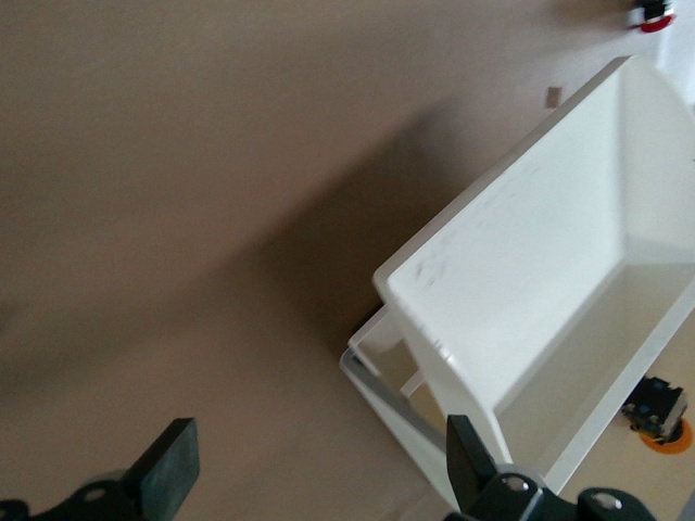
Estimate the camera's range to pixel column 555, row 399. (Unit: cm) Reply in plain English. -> Approximately 34.7 centimetres.
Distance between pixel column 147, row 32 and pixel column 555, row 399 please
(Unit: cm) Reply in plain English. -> 39.6 centimetres
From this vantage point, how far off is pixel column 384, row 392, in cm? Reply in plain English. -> Roughly 38.3 centimetres from the viewpoint.
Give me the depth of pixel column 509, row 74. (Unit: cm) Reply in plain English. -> 45.0 centimetres from the camera.
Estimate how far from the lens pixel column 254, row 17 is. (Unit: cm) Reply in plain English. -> 28.1 centimetres, roughly.
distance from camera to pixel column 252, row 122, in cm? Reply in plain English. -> It's roughly 30.2 centimetres from the lens.
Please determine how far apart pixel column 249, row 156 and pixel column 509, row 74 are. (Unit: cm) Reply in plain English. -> Estimated: 31.0 centimetres.
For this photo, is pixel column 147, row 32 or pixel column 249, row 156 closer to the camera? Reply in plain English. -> Pixel column 147, row 32.
